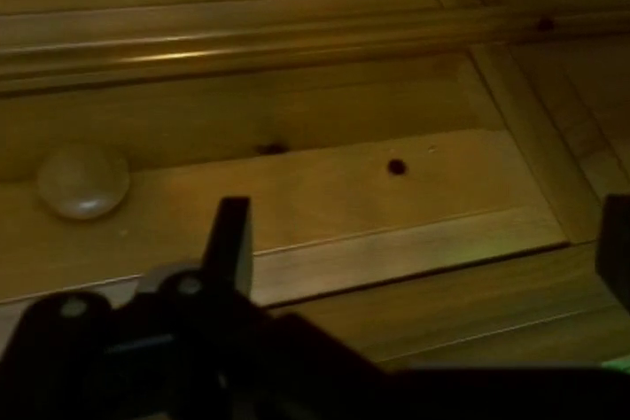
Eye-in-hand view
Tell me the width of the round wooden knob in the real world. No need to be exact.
4 cm
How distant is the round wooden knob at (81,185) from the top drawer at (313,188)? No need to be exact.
12 cm
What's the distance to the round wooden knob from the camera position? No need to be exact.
32 cm
